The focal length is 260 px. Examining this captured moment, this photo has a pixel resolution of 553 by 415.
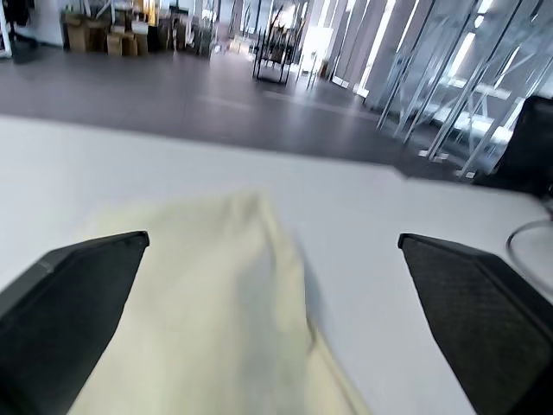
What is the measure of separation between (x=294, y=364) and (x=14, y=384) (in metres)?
0.14

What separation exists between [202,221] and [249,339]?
0.13 metres

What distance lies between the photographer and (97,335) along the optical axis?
71mm

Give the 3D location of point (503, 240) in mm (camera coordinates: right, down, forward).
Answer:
(343, 28, 396)

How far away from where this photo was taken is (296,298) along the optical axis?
0.677 feet

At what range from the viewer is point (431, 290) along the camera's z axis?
0.259 ft

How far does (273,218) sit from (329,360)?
0.16 metres

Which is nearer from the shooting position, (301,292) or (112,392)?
(112,392)

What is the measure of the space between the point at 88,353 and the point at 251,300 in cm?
13.3

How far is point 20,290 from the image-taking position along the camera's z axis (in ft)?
0.17

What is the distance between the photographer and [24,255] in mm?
183

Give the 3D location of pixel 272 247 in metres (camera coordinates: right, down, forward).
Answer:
(-0.004, 0.024, 0.250)

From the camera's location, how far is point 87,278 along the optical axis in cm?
6.6

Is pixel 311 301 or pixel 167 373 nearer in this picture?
pixel 167 373

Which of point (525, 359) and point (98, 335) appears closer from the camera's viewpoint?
point (525, 359)

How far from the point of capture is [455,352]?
0.223 feet

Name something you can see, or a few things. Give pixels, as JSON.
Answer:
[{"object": "T-shirt", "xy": [207, 311]}]

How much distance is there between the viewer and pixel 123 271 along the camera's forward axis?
8.3 cm
